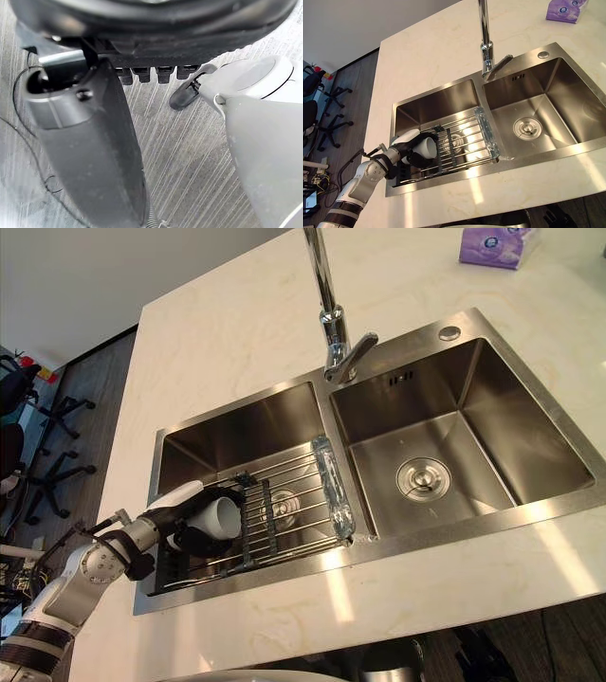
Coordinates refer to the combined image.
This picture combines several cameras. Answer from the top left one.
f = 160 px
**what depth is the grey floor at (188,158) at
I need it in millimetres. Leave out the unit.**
637

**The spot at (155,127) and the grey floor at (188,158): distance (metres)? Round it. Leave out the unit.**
0.19

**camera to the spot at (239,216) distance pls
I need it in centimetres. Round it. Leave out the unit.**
66

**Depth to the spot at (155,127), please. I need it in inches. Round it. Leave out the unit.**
25

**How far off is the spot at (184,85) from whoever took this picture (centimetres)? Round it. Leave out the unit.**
54

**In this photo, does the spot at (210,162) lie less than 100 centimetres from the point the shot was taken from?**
Yes

